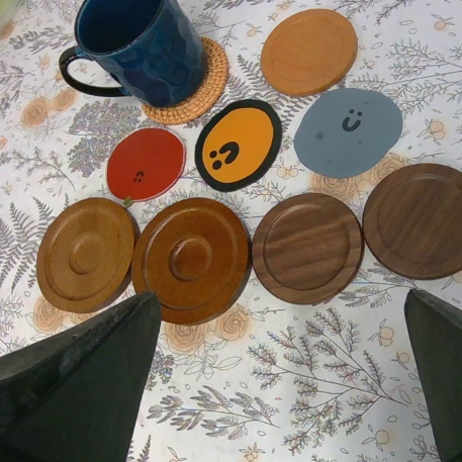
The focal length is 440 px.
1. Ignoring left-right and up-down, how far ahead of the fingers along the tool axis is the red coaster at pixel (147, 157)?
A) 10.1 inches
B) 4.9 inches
A) 10.1 inches
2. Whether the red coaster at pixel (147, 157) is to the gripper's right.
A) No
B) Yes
A) No
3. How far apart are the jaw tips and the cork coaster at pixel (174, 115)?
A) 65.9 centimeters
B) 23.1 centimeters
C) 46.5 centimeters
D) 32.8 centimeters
D) 32.8 centimeters
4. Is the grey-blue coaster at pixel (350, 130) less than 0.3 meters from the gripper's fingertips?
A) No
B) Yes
B) Yes
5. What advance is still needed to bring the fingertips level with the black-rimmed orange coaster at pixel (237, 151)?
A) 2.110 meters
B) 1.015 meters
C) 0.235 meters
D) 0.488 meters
C) 0.235 meters
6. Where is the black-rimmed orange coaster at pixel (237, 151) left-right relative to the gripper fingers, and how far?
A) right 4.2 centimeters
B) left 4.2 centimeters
B) left 4.2 centimeters
